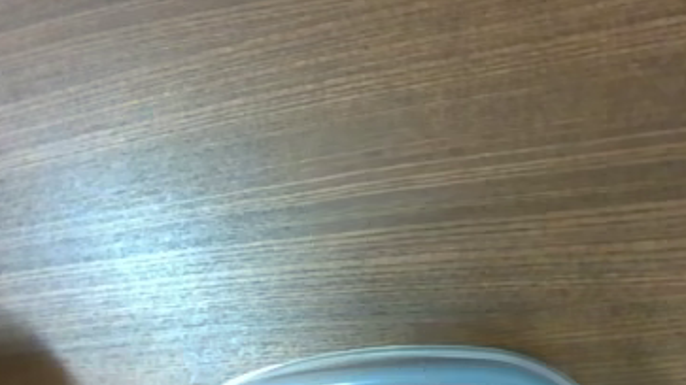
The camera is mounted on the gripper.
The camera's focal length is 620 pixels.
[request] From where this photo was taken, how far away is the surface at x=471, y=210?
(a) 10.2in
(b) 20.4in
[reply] a
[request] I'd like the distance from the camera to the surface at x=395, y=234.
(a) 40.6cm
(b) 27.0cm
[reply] b
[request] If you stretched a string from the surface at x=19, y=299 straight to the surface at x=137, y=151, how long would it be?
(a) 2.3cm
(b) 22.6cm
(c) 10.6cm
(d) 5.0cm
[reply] c
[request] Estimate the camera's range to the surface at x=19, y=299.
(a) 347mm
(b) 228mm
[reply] a
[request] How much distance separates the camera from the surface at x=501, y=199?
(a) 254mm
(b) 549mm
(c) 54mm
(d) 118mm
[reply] a
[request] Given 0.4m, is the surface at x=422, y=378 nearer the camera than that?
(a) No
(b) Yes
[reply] b
